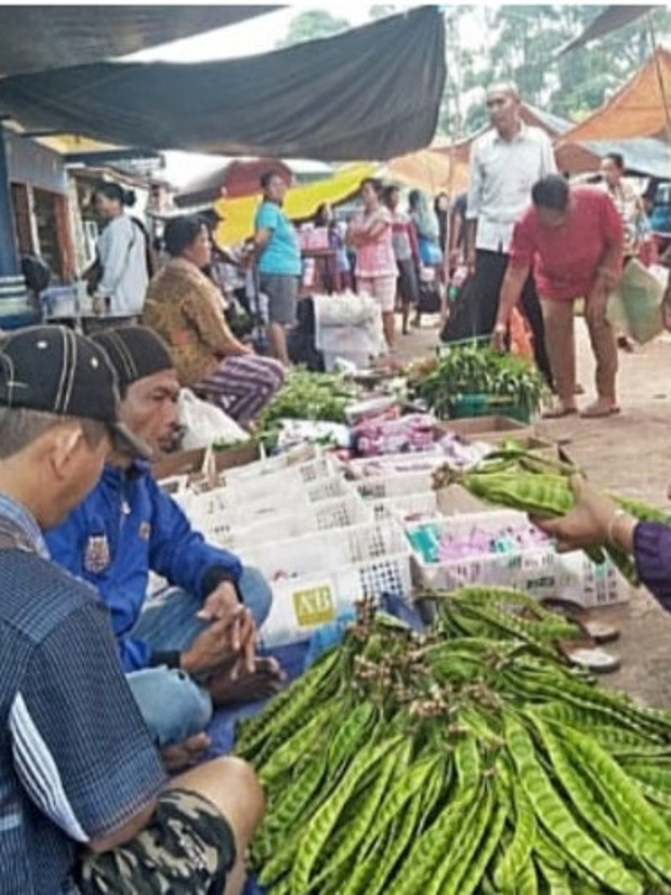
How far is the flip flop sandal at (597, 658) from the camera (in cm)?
379.6
